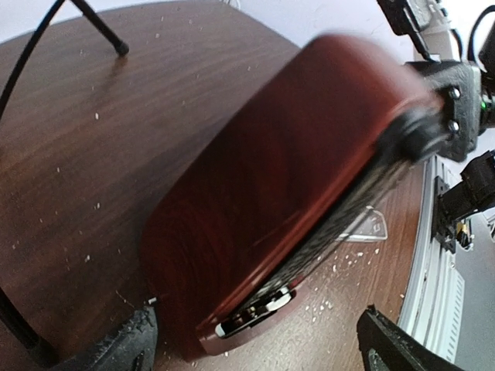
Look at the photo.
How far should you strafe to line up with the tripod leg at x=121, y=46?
19.2 centimeters to the left
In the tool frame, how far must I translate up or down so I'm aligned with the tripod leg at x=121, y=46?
15.0 centimeters up
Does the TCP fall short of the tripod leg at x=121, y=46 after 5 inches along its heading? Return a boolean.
True
